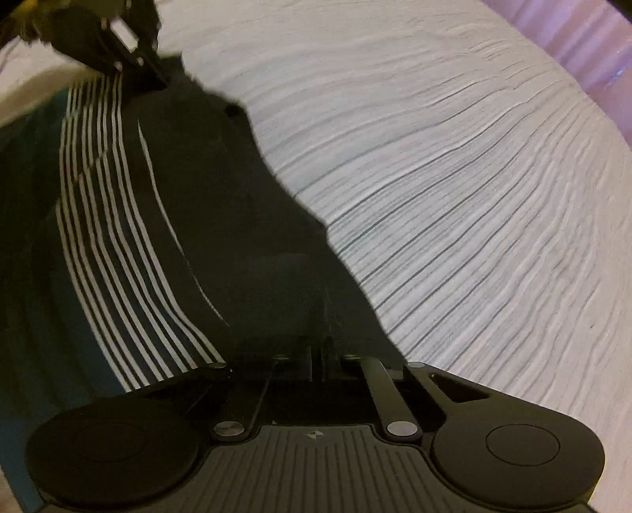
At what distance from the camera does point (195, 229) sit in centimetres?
17.2

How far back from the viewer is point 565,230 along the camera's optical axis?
0.237 m

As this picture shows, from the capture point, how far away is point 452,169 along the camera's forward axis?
235 millimetres

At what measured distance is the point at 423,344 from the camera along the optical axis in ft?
0.647

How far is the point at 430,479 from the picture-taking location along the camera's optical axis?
0.141 feet

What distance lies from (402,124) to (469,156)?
0.239ft

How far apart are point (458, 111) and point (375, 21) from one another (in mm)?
180

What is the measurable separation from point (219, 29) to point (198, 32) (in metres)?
0.025

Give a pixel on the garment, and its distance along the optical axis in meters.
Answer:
[189, 220], 0.173 meters

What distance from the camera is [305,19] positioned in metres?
0.265

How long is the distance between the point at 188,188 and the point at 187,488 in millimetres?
176

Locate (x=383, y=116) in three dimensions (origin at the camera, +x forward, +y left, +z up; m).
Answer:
(0.239, -0.064, 0.142)

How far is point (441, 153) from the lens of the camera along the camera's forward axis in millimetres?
237

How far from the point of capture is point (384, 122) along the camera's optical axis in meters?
0.237

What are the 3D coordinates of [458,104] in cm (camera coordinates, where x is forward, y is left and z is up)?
(25.8, -15.9, 18.3)
